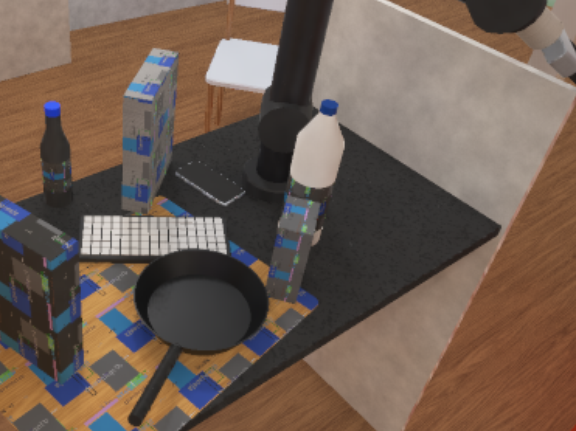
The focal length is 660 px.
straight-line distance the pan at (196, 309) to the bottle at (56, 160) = 408 millimetres
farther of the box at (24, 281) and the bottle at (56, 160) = the bottle
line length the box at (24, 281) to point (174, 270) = 366 millimetres
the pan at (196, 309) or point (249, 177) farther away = point (249, 177)
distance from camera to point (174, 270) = 1222 millimetres
